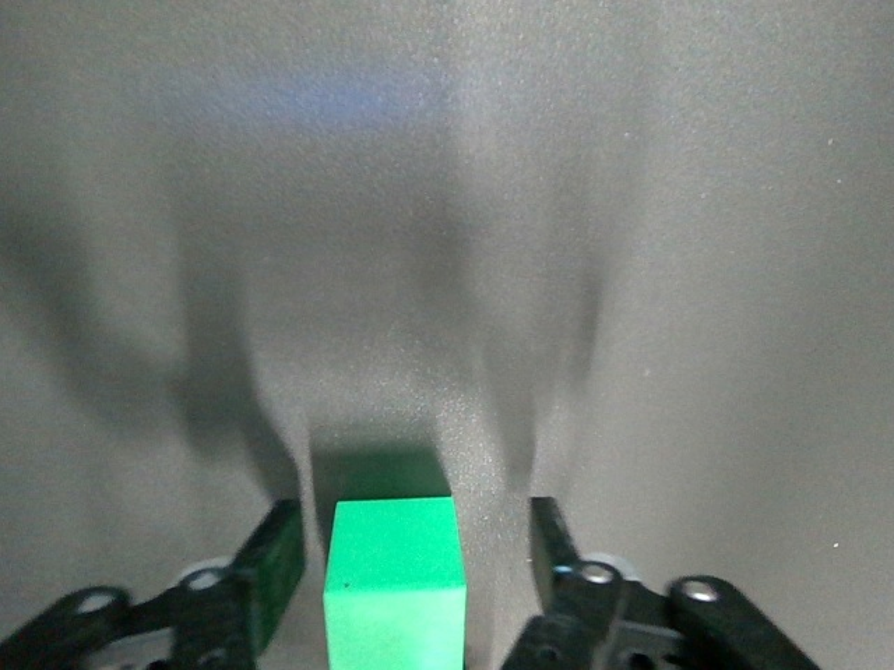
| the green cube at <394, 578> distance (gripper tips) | 1.4in |
